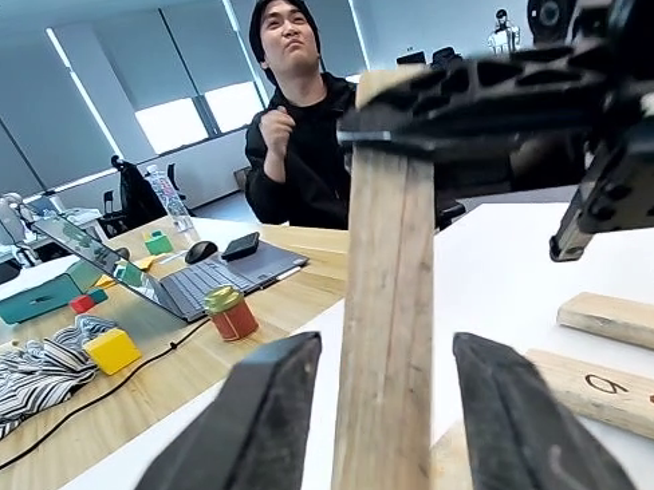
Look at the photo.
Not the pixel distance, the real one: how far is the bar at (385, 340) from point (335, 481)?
I'd say 3.9 centimetres.
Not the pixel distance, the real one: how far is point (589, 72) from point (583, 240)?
I'd say 5.7 centimetres.
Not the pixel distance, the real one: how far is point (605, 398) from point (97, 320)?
I'd say 77.5 centimetres.
